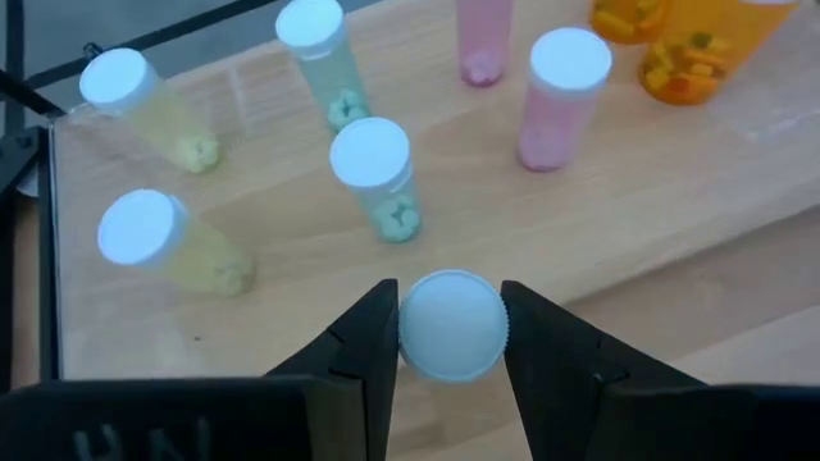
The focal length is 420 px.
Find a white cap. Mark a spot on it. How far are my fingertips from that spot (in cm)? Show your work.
Where the fingertips would meet: pixel (451, 306), depth ≈ 11.0 cm
White cap: pixel (422, 325), depth ≈ 9.8 cm
Ahead = object depth − fingertip depth = 9.8 − 11.0 = -1.2 cm
Right of the fingertips ≈ -0.8 cm
Down from the fingertips ≈ 0.2 cm
Straight-line distance = √(ahead² + right² + down²) = √((-1.2)² + (-0.8)² + 0.2²) = 1.5 cm
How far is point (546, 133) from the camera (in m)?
0.17
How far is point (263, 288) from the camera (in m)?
0.19
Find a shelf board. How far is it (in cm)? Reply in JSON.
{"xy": [641, 218], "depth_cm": 18.2}
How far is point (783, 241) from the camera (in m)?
0.22
